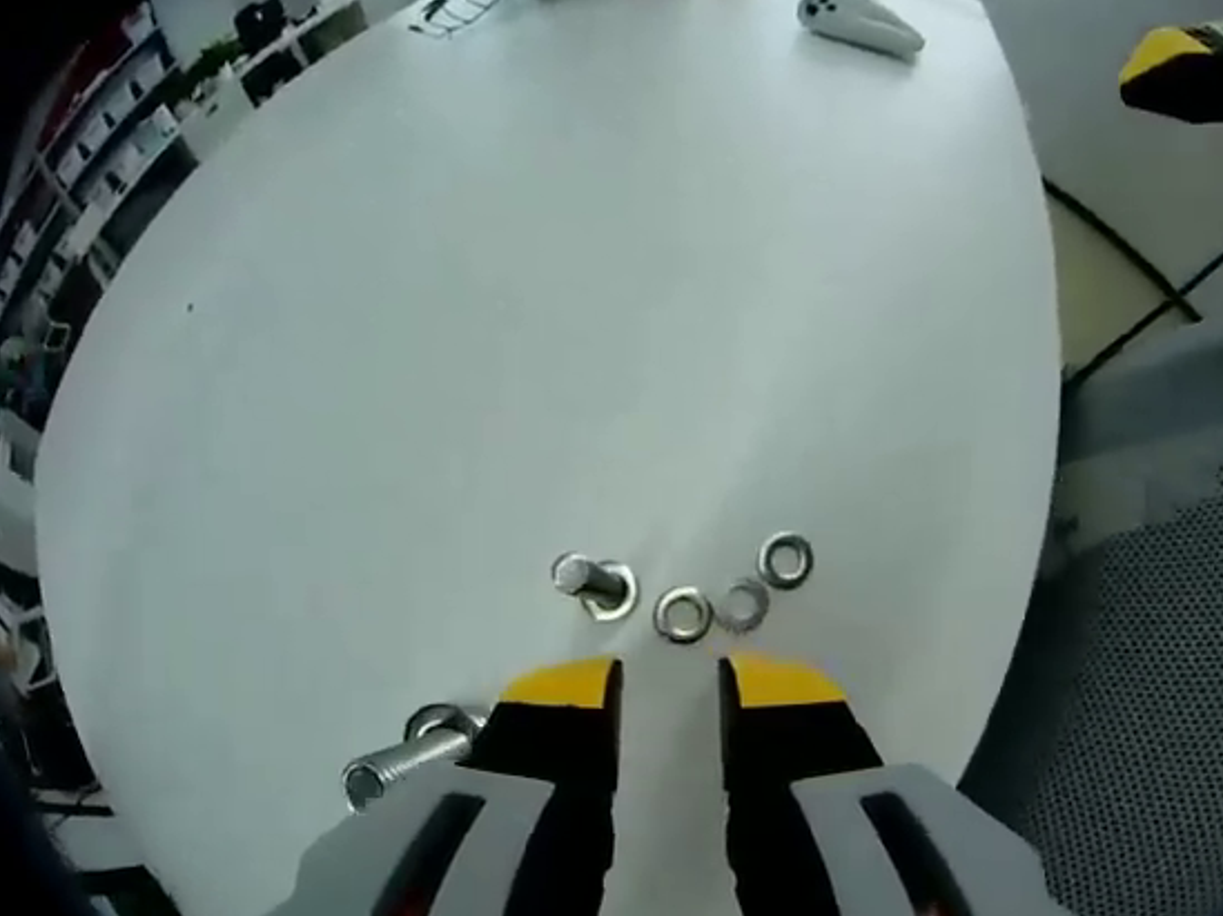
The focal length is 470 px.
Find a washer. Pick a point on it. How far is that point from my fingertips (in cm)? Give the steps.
Where the fingertips would meet: at (651, 634), depth ≈ 12.4 cm
Washer: at (685, 596), depth ≈ 15.8 cm
Ahead = object depth - fingertip depth = 15.8 - 12.4 = 3.4 cm
Right of the fingertips ≈ 1.1 cm
Down from the fingertips ≈ -0.1 cm
Distance = sqrt(ahead^2 + right^2 + down^2) = sqrt(3.4^2 + 1.1^2 + (-0.1)^2) = 3.6 cm
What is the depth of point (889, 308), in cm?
19.7
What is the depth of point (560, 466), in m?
0.177
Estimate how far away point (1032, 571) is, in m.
0.150
